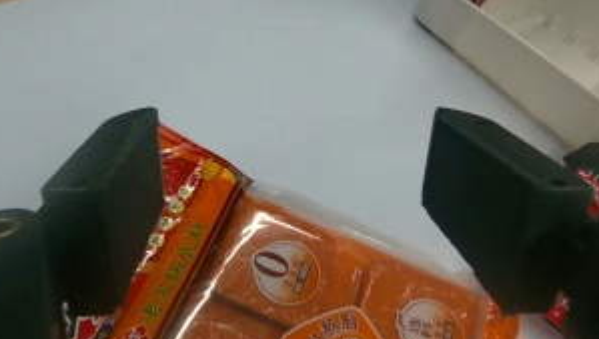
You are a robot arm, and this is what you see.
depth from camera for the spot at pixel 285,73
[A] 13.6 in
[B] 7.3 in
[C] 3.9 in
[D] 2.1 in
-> A
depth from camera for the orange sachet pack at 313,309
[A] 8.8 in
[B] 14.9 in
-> A
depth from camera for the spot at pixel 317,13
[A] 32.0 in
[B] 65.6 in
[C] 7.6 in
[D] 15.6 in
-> D
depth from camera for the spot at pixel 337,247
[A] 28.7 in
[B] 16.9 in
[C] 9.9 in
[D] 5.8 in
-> C
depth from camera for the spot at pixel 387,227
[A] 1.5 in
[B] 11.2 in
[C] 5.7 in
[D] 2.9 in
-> B
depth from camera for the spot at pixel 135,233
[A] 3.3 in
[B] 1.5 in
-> A
